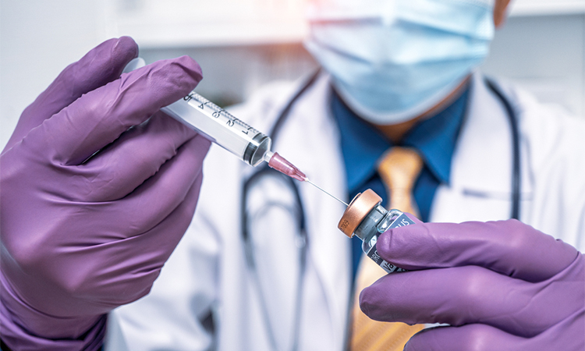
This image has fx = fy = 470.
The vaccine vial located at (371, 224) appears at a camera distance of 7.3 inches.
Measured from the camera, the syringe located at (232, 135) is 7.9 inches away.
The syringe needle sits 7.5 inches from the camera.
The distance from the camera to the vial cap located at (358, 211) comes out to 7.0 inches.
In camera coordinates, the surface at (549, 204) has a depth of 11.1 inches.
